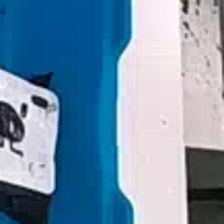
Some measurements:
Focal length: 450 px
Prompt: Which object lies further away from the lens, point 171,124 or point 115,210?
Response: point 171,124

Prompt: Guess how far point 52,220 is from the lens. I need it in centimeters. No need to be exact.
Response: around 24 centimetres

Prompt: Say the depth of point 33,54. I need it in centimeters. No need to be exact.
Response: around 26 centimetres

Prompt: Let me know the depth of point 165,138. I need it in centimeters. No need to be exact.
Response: around 40 centimetres

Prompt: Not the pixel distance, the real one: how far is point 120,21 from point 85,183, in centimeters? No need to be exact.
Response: around 9 centimetres

